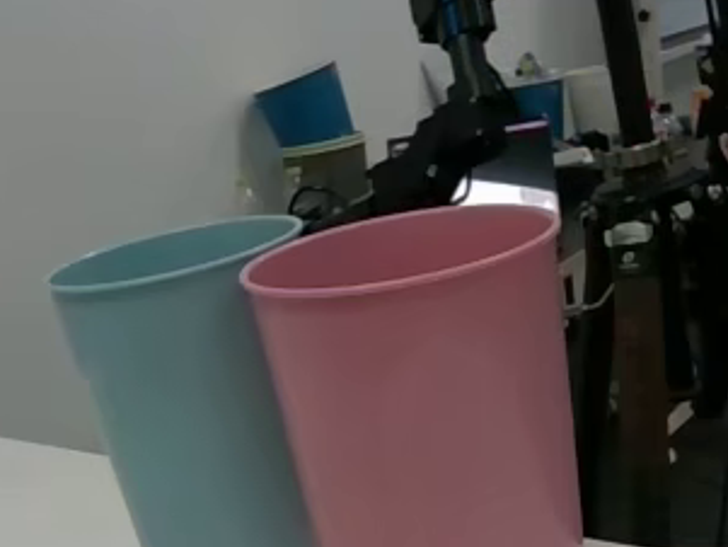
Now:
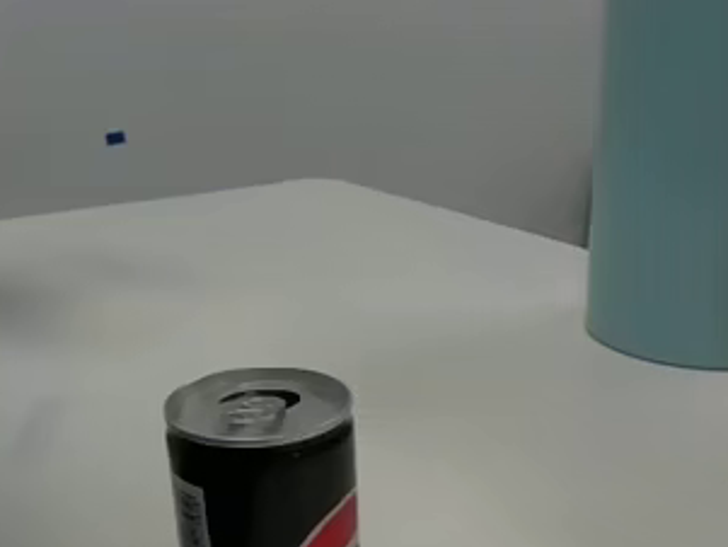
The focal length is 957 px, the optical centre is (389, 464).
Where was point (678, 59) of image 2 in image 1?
[133, 367]
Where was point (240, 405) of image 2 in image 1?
out of view
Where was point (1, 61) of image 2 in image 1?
out of view
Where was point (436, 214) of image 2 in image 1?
[35, 452]
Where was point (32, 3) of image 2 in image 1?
out of view
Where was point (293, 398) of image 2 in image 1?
out of view
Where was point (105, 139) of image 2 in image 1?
out of view
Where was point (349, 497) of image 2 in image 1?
out of view
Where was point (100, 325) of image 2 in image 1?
out of view
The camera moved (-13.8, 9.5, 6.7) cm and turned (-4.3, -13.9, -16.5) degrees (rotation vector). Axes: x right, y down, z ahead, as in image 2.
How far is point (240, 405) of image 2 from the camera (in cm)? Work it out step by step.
Same point in image 1: out of view, so can't triangulate
Depth by eye ≈ 26.4 cm
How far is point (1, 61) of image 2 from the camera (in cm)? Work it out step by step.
Same point in image 1: out of view, so can't triangulate
Depth by eye ≈ 133.4 cm
